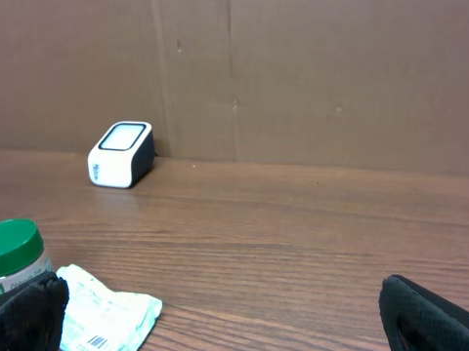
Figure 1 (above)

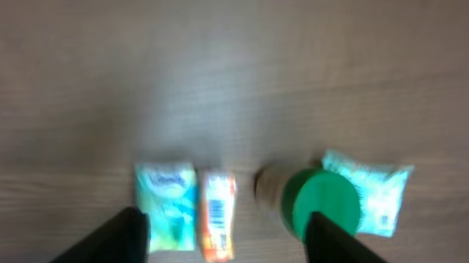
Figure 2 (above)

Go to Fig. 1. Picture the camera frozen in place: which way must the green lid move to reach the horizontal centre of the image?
right

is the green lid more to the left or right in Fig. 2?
right

